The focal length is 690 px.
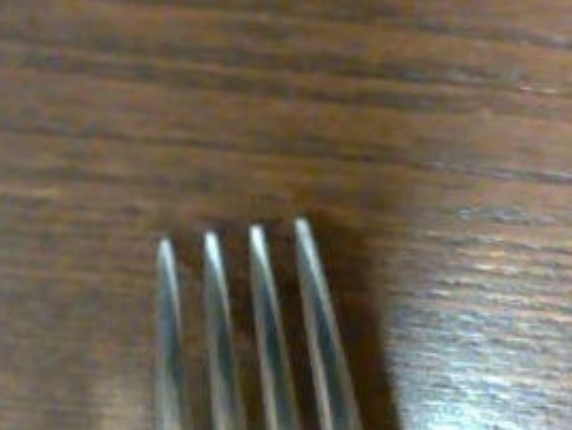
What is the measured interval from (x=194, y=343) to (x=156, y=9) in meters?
0.041

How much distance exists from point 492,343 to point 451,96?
0.032 metres

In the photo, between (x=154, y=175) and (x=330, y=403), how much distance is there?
1.42 inches

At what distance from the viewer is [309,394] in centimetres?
8.8

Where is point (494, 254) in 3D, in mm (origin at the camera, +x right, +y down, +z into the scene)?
(26, 5, 87)

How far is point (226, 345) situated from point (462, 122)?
3.9cm

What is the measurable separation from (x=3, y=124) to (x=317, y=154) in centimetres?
3.7

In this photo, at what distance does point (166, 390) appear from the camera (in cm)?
8.8

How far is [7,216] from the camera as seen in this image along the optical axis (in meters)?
0.082

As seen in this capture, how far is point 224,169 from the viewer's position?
83 mm

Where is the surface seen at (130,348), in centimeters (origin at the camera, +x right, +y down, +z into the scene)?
(-2.0, 1.7, 8.7)

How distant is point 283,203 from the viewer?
84mm

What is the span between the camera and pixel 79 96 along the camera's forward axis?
0.262ft

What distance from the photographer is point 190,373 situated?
8.9cm

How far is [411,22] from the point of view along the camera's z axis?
0.081m

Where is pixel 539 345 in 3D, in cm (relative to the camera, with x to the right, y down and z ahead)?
(3.3, 1.7, 9.1)

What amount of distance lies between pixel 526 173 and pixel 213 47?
0.131ft

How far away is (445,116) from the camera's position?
8.3 centimetres
